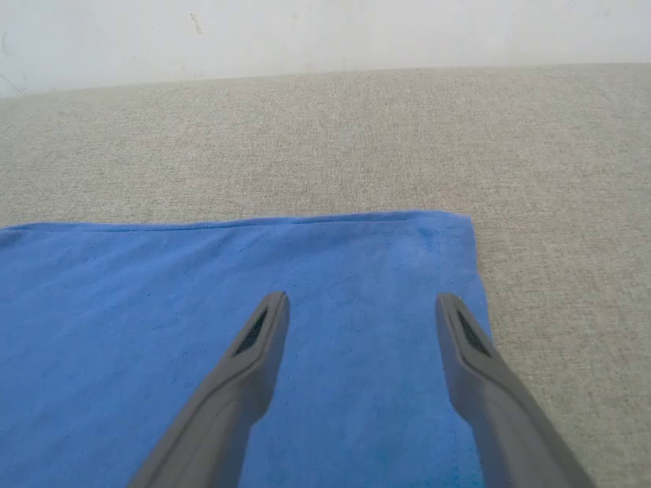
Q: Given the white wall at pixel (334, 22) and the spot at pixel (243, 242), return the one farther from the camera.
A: The white wall at pixel (334, 22).
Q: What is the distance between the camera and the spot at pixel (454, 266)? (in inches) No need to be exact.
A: Approximately 6 inches.
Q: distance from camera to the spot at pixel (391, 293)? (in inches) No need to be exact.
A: Approximately 6 inches.
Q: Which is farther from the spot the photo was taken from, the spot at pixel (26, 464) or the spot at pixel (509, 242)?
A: The spot at pixel (509, 242).
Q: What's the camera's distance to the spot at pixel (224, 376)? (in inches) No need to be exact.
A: Approximately 3 inches.
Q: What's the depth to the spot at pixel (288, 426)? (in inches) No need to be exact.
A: Approximately 5 inches.
